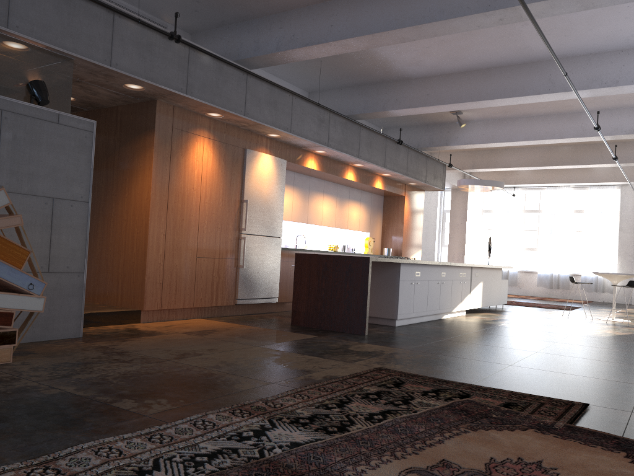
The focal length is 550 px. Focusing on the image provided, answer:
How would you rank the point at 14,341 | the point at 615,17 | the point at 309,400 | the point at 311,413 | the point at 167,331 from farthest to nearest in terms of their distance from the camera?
the point at 615,17 > the point at 167,331 > the point at 14,341 > the point at 309,400 > the point at 311,413

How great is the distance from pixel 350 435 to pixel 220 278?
523cm

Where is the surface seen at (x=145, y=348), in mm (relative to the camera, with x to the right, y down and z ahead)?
(-1771, 898, 4995)

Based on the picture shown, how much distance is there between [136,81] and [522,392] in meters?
4.97

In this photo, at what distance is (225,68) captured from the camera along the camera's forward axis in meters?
6.92

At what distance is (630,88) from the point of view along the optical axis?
7.49 m

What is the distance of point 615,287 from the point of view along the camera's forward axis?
11.0 meters

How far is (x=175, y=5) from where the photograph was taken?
22.5 ft

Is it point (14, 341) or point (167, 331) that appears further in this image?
point (167, 331)

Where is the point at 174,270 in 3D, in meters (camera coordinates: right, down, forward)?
(-2.11, 0.26, 6.98)

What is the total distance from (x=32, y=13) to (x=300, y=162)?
4799 mm

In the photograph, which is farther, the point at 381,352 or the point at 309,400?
the point at 381,352

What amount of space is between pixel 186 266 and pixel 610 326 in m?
7.32

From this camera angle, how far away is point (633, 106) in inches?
390

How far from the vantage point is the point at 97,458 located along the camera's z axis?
2.29m

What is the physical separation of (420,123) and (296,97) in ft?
14.9

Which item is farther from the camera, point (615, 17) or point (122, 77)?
point (615, 17)

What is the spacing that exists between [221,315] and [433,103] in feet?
15.5

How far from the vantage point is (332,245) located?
11045 mm

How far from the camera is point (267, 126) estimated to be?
25.3ft

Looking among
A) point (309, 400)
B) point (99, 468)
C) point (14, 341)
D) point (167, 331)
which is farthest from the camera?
point (167, 331)

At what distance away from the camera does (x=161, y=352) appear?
4.86 metres

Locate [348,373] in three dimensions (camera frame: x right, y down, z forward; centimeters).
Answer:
(6, 99, 442)
